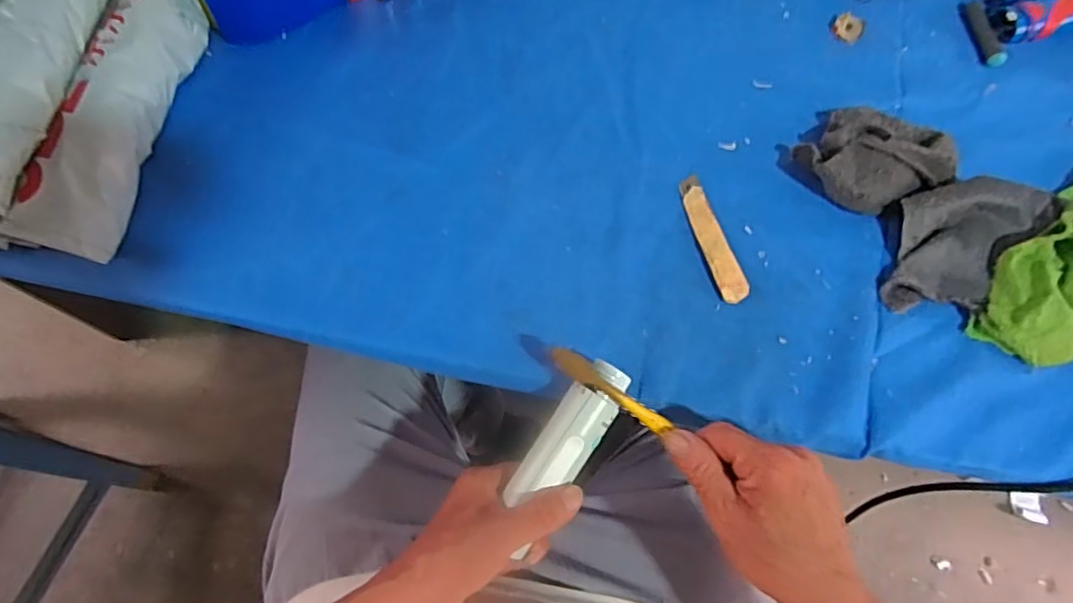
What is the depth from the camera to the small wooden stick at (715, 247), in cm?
45.1
